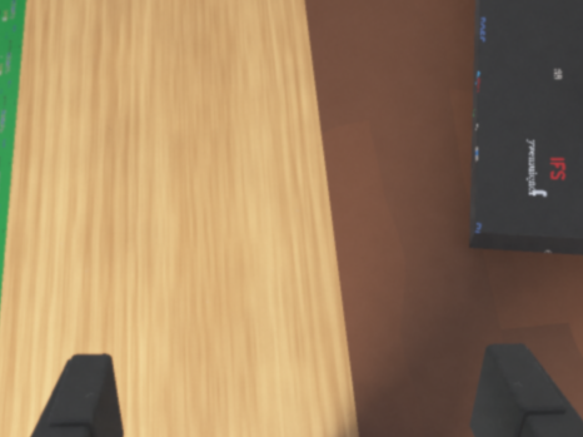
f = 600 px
Query: Distance of the box at pixel [558, 92] from the lens (centimeters)? Just the number.
Result: 31.1
Query: How far does point [185, 78] lie from the point of view of this shot (centimeters)? Just the number.
Result: 39.5
Query: How far from the camera would you say point [441, 334] is (centimeters)? Just the number.
Result: 31.7
Query: distance from the box at pixel [558, 92] to point [185, 78] (centimeters)? Just the number.
Result: 22.4
Query: Measure point [214, 254] to point [501, 263], straight line. In centimeters, please. Just the number.
Result: 15.8
